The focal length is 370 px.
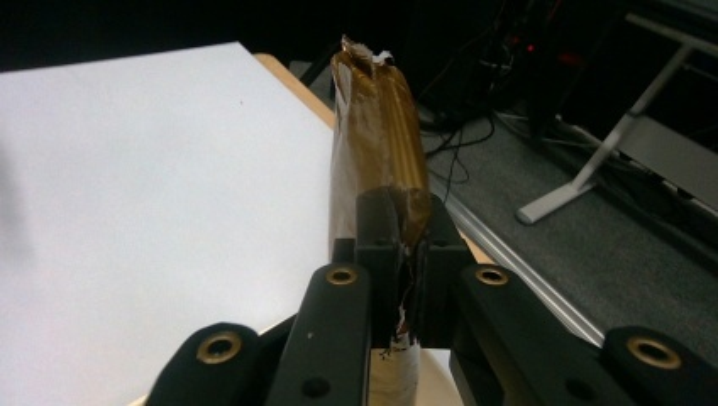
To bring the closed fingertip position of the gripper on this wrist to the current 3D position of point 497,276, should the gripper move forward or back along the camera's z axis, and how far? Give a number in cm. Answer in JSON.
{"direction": "back", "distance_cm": 3.8}

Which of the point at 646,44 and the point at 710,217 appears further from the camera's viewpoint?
the point at 710,217

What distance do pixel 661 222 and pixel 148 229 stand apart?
1.905 meters

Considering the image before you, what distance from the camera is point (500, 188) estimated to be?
1.536 meters

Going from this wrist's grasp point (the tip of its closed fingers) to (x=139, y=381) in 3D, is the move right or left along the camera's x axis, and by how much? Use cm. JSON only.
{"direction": "left", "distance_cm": 16.8}

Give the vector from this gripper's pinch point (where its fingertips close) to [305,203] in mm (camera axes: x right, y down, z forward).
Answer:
(-67, -8, 303)

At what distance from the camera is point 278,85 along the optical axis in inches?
22.82

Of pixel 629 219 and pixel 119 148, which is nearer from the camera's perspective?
pixel 119 148

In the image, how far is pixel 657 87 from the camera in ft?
3.995

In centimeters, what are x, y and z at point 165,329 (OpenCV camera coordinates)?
(-15.5, 10.1, 29.5)

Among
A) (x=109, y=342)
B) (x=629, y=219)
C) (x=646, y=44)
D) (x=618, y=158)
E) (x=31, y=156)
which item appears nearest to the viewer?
(x=109, y=342)

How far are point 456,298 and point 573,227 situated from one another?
5.231ft

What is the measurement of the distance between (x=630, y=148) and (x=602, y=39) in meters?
0.454

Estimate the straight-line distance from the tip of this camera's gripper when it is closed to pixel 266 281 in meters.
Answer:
0.253

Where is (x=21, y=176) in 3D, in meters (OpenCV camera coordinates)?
(-0.349, -0.028, 0.379)

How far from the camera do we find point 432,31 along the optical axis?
146.4 centimetres

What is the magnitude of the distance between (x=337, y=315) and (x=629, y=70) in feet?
6.219

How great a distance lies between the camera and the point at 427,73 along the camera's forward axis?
156.7 centimetres

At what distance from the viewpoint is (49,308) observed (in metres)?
0.292

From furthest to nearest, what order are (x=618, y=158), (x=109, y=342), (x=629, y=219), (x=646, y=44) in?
(x=618, y=158), (x=629, y=219), (x=646, y=44), (x=109, y=342)

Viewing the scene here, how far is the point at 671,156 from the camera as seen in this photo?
1.301 metres

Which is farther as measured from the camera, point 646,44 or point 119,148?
point 646,44

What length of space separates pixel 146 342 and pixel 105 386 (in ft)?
0.119

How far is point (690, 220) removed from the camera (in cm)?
154.5

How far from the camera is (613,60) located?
4.973 feet

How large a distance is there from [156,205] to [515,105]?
207.1 centimetres

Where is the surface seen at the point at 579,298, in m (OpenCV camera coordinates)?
(0.737, 0.314, 1.208)
